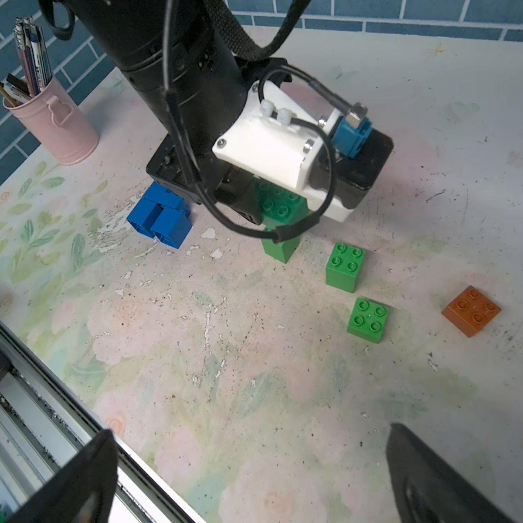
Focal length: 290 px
Q1. Compute the depth of the green square seen at [366, 325] in camera coordinates.
A1. It's roughly 28.9 centimetres from the lens.

Q2. How far do the fingertips need to slide left or right to match up with the green square seen at [366, 325]?
A2. That's 11.8 centimetres to the right.

Q3. Distance of the orange square brick from the gripper fingertips?
A3. 27.3 centimetres away.

